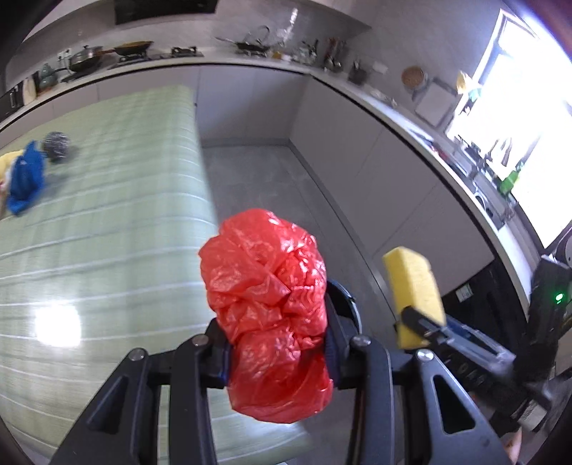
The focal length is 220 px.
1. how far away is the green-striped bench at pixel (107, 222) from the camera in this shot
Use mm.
166 millimeters
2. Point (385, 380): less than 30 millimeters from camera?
nope
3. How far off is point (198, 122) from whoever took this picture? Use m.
1.460 meters
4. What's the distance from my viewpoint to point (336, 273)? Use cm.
128.8 centimeters
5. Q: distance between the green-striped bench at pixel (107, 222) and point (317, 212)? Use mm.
1459 millimeters
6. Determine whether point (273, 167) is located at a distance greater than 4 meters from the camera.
nope
